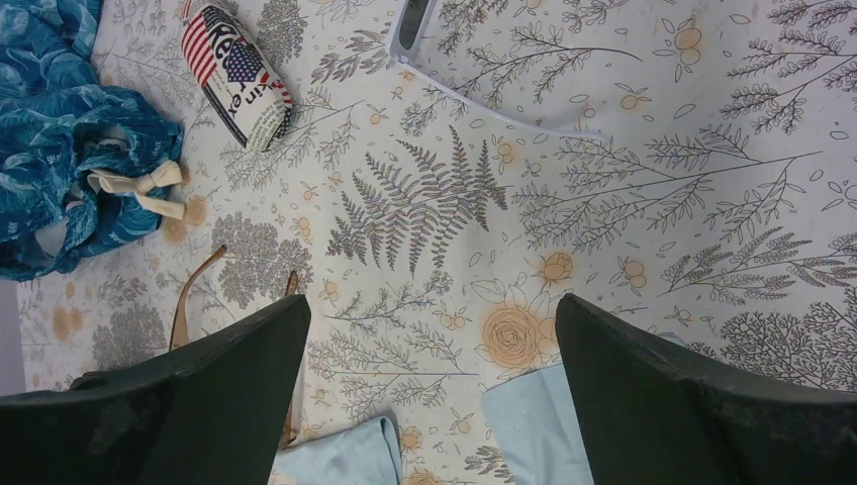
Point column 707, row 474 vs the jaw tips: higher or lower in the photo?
lower
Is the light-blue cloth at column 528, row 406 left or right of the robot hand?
right
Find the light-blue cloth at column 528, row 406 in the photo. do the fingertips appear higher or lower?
higher
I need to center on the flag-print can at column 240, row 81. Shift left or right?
left
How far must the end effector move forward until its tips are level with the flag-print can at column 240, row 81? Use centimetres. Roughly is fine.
24
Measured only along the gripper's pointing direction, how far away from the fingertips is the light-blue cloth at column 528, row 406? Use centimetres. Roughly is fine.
2
